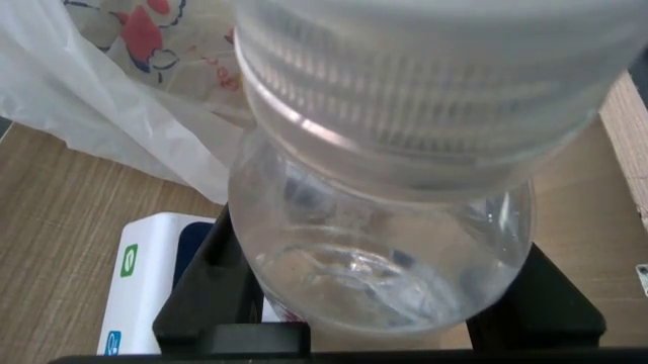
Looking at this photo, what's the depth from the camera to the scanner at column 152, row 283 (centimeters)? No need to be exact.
18 cm
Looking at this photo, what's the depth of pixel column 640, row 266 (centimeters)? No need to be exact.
31 cm
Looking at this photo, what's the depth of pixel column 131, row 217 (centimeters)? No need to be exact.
23 cm
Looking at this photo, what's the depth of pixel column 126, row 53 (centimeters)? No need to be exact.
25 cm
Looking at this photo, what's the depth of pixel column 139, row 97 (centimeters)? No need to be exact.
19 cm
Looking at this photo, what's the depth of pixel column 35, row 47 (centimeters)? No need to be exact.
16 cm
